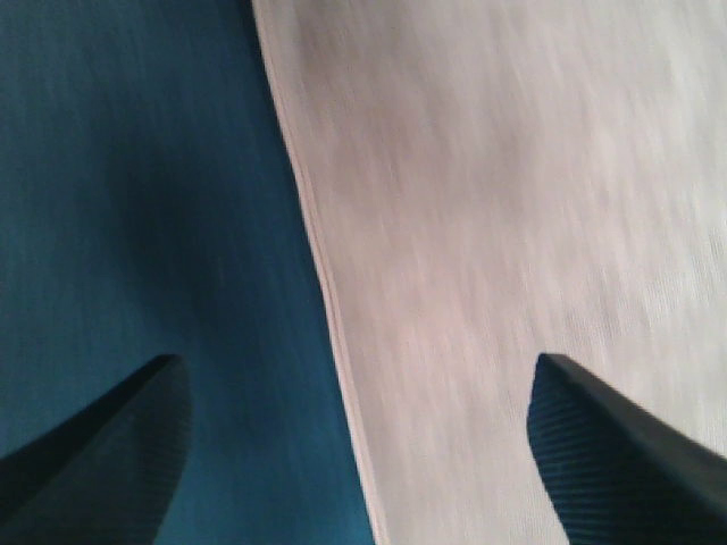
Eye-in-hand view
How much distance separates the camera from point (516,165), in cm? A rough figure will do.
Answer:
Looks like 18 centimeters.
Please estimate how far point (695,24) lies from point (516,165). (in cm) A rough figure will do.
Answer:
About 7 centimeters, straight-line.
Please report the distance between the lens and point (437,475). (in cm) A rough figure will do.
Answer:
About 21 centimeters.
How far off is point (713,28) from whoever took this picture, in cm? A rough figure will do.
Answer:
Depth: 18 centimeters.
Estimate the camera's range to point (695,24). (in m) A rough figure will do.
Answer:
Roughly 0.18 meters from the viewpoint.
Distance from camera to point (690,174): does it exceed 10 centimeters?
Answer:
Yes
